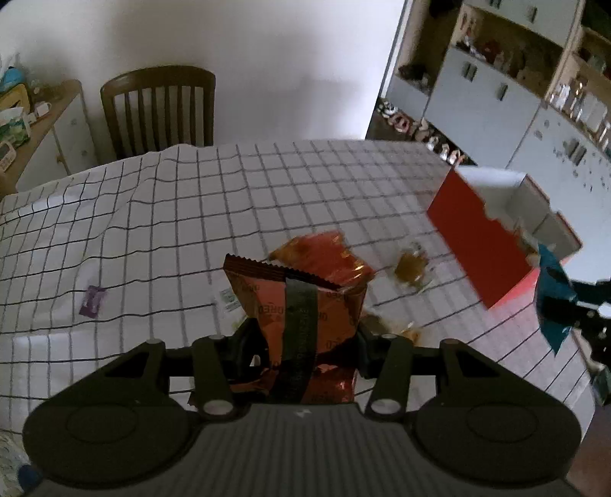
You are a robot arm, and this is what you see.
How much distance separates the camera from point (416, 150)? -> I'd estimate 62.3 centimetres.
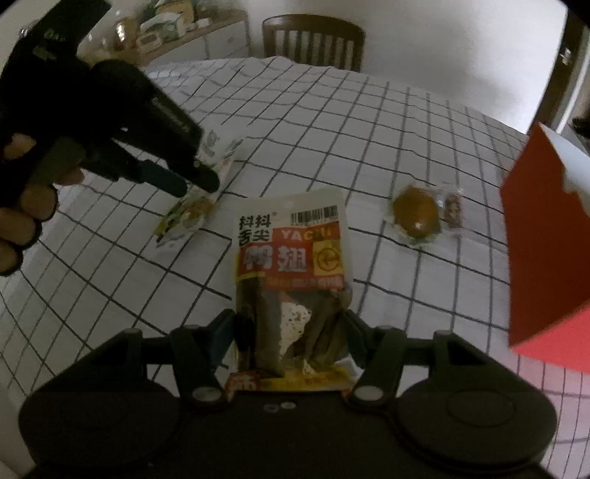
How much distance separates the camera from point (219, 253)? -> I'd estimate 22.2 centimetres.
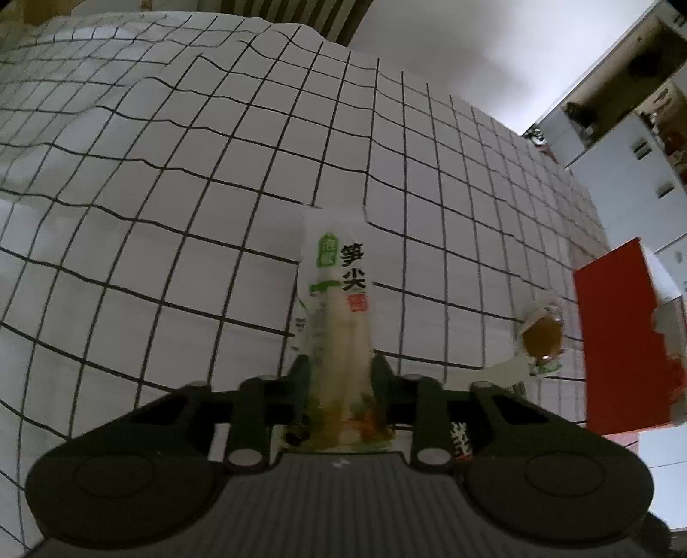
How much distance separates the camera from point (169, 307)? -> I'd estimate 16.6 centimetres.
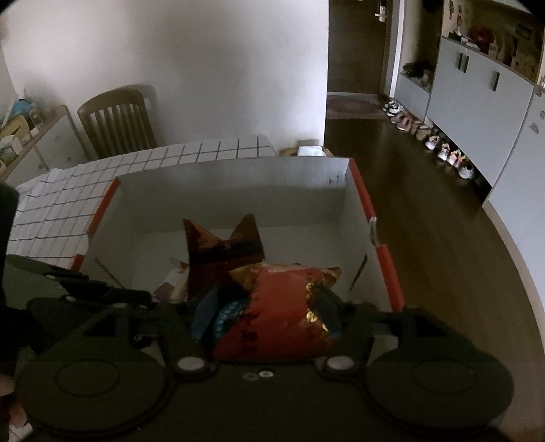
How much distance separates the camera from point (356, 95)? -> I'd estimate 238.9 centimetres.
